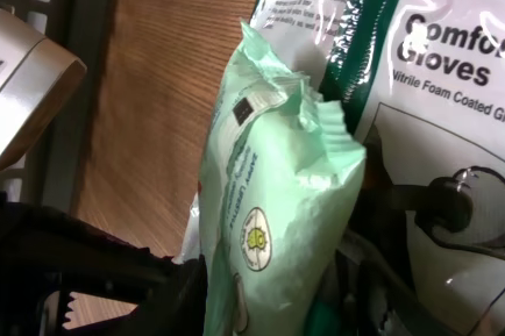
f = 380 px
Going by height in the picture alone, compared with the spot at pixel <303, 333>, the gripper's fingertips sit higher.
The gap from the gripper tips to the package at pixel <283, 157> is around 0.037 metres.
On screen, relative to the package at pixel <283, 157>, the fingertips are lower.
